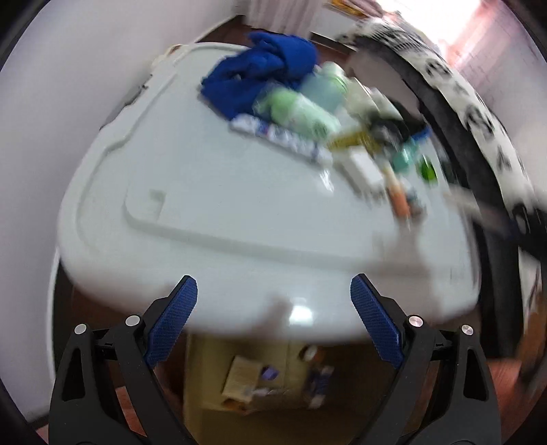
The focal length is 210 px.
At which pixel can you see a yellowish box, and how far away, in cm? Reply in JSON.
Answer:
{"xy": [255, 376], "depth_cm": 38.7}

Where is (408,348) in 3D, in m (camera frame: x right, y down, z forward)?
(0.049, 0.046, 0.055)

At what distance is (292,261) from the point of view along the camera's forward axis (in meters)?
0.186

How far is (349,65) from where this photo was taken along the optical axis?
106.7 centimetres

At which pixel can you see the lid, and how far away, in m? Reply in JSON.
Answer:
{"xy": [204, 170], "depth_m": 0.195}

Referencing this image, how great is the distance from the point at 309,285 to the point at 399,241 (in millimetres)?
142

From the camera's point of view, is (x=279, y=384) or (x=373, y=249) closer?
(x=373, y=249)

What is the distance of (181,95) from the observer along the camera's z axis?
226 mm

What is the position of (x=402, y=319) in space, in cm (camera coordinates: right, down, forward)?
(5.3, 4.0, 6.9)

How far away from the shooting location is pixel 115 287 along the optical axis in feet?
0.429

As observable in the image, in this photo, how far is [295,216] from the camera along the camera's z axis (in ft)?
0.671

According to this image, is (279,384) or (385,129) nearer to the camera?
(385,129)

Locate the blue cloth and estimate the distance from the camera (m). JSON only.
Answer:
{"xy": [267, 71], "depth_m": 0.186}

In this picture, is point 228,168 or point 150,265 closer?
point 150,265

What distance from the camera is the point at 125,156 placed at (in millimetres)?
174

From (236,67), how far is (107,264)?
0.237 m

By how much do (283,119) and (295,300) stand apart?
18.3cm

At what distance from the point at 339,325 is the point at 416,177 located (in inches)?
11.52

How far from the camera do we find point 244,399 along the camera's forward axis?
35.4 centimetres

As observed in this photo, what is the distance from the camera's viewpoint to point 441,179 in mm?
339
